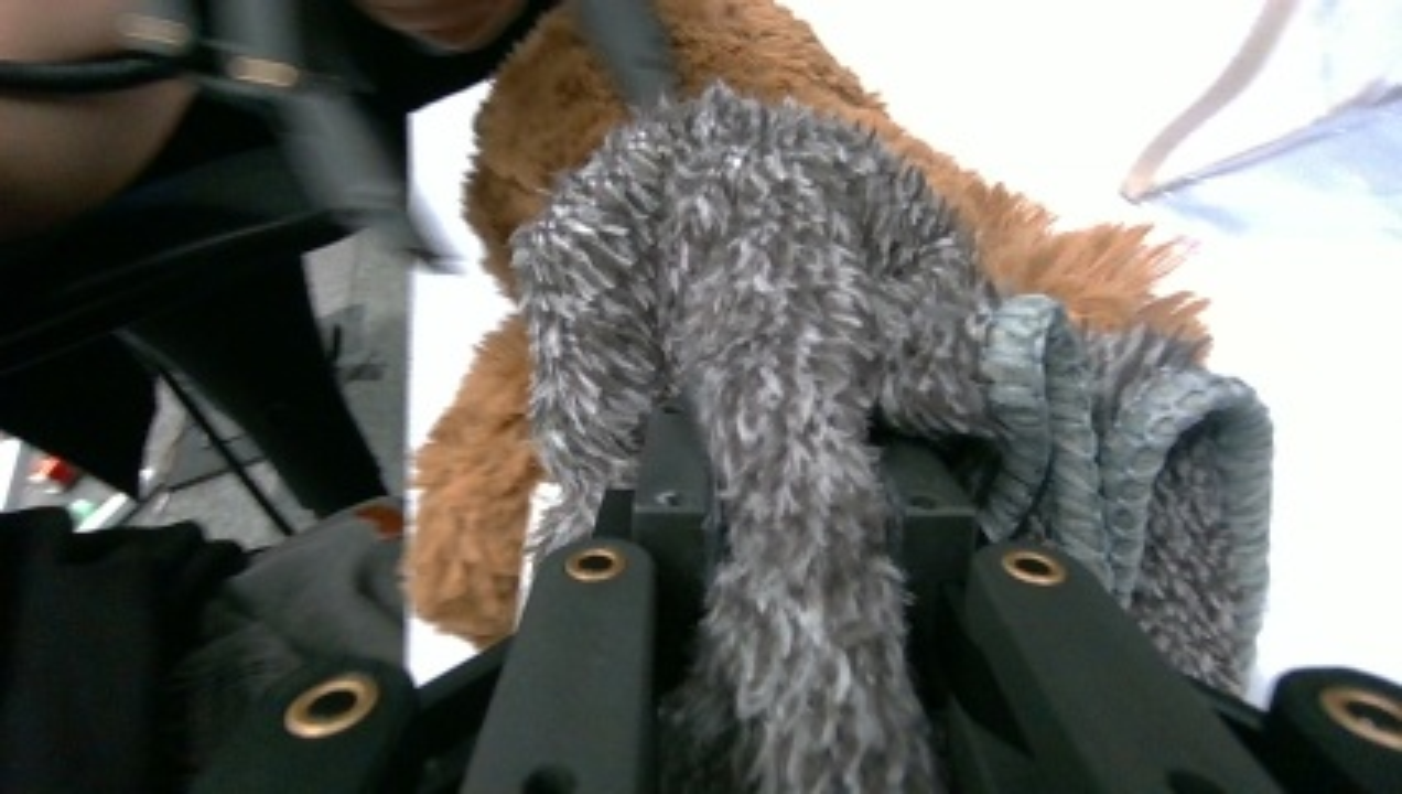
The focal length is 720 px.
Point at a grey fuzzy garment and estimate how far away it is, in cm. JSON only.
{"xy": [745, 269], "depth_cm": 9.0}
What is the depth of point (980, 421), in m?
0.09
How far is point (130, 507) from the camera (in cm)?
125.8
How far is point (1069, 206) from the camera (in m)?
0.29
